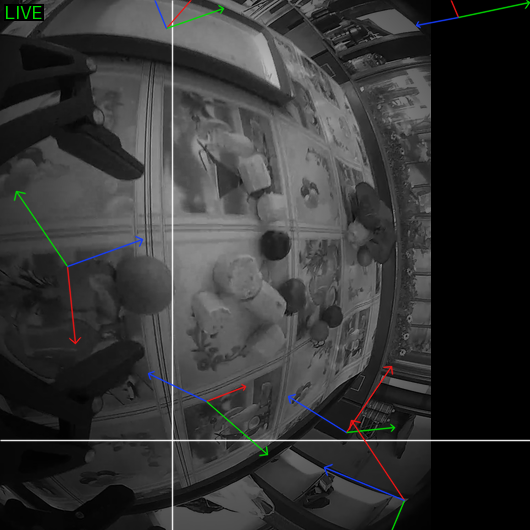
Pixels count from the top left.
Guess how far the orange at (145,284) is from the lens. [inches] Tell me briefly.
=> Its depth is about 4.2 inches.
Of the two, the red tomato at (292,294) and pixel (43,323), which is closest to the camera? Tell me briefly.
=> Pretty sure it's pixel (43,323).
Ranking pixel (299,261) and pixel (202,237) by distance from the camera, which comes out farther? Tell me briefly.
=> Pixel (299,261), by depth.
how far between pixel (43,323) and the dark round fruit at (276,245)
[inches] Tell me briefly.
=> It's about 7.3 inches.
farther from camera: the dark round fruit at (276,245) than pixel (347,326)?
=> No.
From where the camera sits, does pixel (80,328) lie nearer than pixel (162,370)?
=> Yes.
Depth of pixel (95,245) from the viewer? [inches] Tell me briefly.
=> About 4.6 inches from the camera.
